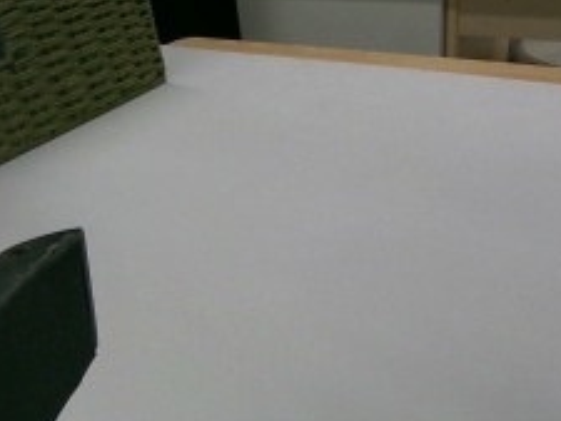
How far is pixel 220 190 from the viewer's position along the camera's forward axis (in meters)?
0.347

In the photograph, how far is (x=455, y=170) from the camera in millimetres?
328

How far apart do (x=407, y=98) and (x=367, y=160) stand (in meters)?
0.106

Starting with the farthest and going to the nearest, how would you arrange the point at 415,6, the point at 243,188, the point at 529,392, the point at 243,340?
1. the point at 415,6
2. the point at 243,188
3. the point at 243,340
4. the point at 529,392

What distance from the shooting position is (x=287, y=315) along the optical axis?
244 millimetres

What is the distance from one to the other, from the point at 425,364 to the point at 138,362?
120 mm

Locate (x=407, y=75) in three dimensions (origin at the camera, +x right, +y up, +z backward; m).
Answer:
(0.112, 0.119, -0.474)

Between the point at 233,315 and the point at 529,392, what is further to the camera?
the point at 233,315

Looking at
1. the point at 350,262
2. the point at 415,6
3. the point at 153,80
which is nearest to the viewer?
the point at 350,262

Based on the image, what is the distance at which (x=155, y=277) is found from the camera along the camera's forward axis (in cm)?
28.1

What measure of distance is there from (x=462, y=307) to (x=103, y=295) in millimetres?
173

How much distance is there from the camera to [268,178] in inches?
13.91

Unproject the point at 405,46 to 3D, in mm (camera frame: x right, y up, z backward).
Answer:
(364, 480, -1565)

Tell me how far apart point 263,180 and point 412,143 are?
105 mm

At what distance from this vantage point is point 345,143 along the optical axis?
0.379m

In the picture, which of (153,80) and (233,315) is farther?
(153,80)

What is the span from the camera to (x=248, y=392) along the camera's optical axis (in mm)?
212

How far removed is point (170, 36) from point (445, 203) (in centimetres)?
149.2

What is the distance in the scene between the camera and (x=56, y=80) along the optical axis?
1.482 feet

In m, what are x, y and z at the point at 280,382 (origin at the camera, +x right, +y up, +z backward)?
(0.000, -0.068, -0.213)

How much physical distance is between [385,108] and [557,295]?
0.747 feet

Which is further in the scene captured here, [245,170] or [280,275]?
[245,170]

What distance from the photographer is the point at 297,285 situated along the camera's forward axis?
0.261m
